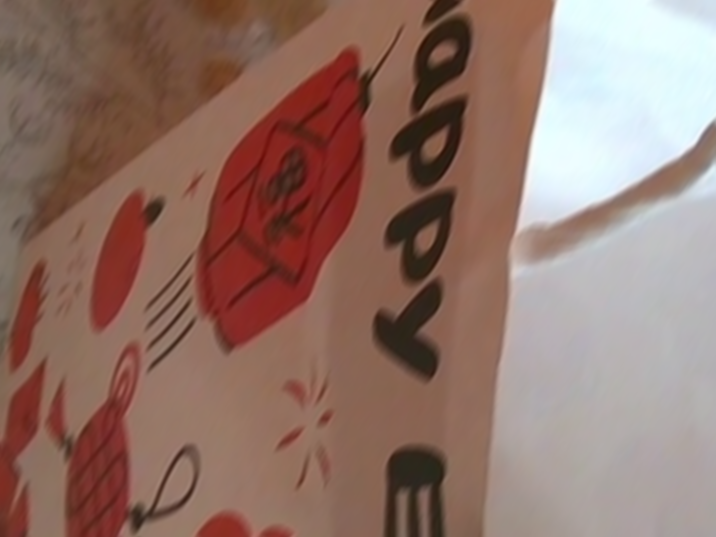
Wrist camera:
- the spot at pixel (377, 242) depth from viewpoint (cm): 12.8
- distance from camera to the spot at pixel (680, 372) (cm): 23.0
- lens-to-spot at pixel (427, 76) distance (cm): 12.9
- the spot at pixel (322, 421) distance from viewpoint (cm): 13.2
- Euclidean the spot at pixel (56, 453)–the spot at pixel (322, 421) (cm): 12.4
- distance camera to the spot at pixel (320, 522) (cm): 12.7
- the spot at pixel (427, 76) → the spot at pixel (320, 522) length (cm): 6.5
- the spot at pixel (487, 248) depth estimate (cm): 10.3
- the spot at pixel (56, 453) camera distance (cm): 23.1
